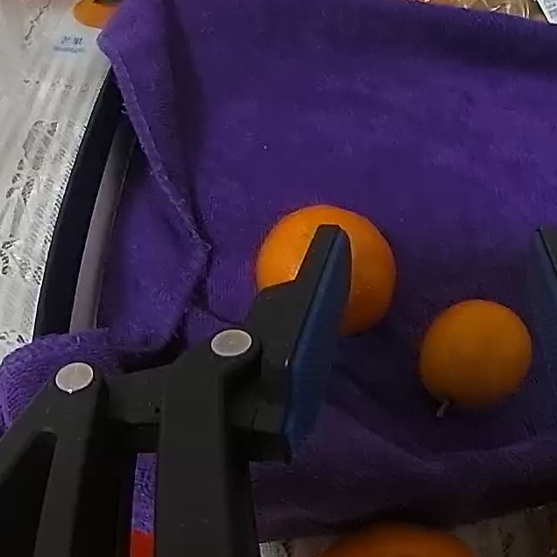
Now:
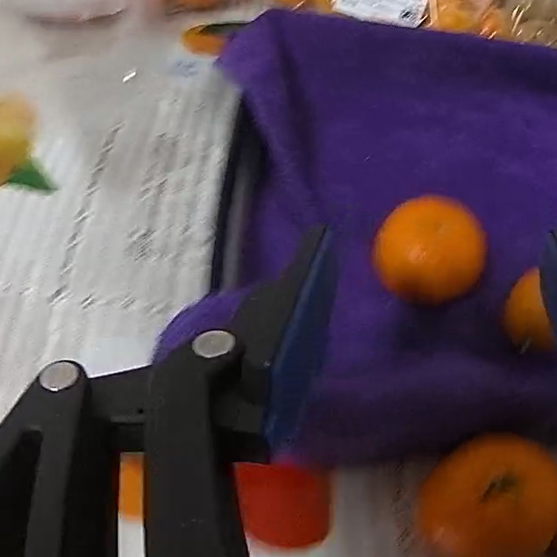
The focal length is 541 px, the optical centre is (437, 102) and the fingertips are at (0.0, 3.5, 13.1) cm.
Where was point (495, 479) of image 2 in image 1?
out of view
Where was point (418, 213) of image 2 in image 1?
[311, 222]
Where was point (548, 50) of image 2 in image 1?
[494, 15]
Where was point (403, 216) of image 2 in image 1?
[292, 225]
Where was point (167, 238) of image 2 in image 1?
[29, 249]
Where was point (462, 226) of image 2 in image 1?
[366, 238]
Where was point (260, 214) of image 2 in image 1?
[128, 219]
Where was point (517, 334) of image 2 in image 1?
[435, 383]
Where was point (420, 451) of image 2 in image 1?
[313, 527]
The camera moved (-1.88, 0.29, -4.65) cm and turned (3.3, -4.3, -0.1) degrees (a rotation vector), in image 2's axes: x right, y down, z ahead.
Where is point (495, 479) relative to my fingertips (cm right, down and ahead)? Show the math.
Match in image 1: out of view, so can't triangulate
Depth by eye ≈ 11.8 cm
Right of the camera ≈ 1.5 cm
Down from the camera ≈ 10.1 cm
Offset = (right, down, depth) - fingertips = (1.5, 10.1, 11.8) - (0.0, 3.5, 13.1) = (1.5, 6.6, -1.3) cm
Between the fingers? no
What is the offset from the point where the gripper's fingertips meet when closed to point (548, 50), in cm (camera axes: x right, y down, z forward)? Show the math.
Match in image 1: (494, 15)
Lens distortion: too large to triangulate
Depth by eye ≈ 31.9 cm
Right of the camera ≈ 6.7 cm
Down from the camera ≈ -3.1 cm
Offset = (right, down, depth) - fingertips = (6.7, -3.1, 31.9) - (0.0, 3.5, 13.1) = (6.7, -6.6, 18.8) cm
Between the fingers? no
